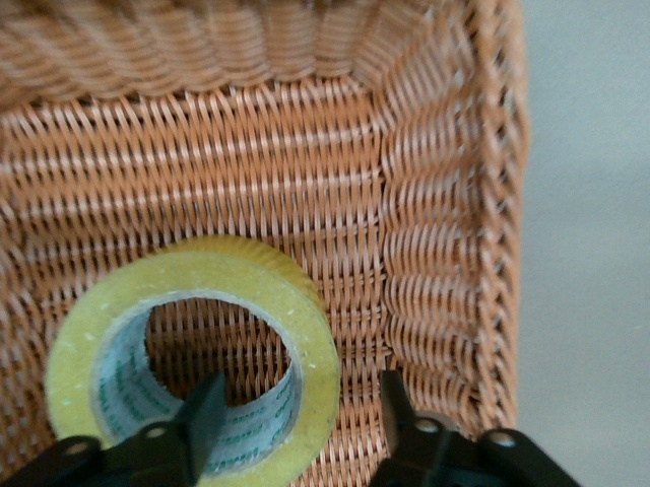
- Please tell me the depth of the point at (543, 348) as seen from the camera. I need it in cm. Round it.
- Approximately 22 cm.
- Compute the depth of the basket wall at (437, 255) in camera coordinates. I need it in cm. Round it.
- Approximately 16 cm.
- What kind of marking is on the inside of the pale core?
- It has rows of green printed lettering repeated around it.
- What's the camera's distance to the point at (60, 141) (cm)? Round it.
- Approximately 17 cm.
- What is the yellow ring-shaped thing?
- A roll of tape
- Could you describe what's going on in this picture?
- A roll of yellowish tape sits in a brown wicker basket, seen from above. Two black gripper fingers reach in from the bottom edge, one of them overlapping the roll. A plain grey surface is visible to the right.
